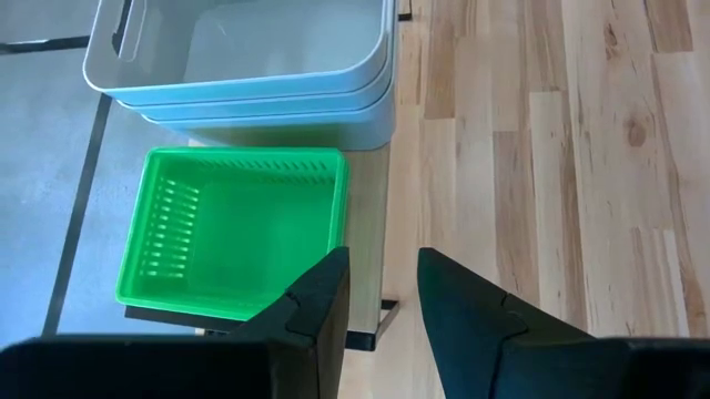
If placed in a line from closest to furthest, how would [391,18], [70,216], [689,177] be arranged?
[391,18] → [689,177] → [70,216]

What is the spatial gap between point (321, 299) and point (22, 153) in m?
2.330

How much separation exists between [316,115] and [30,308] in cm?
192.1

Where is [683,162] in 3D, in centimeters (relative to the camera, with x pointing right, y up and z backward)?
(35.4, 4.4, -38.5)

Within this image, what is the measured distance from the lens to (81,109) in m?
1.710

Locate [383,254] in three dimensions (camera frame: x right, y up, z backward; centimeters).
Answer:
(2.0, -4.1, -28.6)

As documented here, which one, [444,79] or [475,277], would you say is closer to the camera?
[475,277]

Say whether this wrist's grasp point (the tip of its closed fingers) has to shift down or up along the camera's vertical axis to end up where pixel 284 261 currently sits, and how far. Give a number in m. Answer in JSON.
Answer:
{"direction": "down", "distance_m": 0.029}

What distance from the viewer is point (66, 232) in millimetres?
1555

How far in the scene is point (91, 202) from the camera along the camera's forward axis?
5.126 feet

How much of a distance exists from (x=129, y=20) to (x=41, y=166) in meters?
1.942

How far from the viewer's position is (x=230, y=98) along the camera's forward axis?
0.217 meters

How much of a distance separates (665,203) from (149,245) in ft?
1.636

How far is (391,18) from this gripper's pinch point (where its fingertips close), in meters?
0.168

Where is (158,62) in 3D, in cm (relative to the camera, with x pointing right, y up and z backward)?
(-15.9, 11.2, -28.3)

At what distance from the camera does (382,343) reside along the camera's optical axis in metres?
0.407

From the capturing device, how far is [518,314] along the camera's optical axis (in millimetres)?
66

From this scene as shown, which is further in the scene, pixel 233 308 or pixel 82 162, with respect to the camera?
pixel 82 162

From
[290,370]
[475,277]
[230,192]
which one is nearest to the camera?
[290,370]

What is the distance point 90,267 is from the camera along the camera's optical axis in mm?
1485

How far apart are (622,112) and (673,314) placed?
0.223m

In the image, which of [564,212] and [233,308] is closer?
[233,308]

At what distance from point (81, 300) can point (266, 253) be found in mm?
1609

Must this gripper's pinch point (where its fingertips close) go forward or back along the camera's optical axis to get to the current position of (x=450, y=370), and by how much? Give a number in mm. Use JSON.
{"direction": "back", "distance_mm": 29}

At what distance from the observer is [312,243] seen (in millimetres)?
293

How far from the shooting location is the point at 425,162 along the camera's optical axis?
44.8cm

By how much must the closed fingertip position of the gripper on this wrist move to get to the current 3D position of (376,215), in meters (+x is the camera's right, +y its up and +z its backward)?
(0.005, 0.009, -0.183)
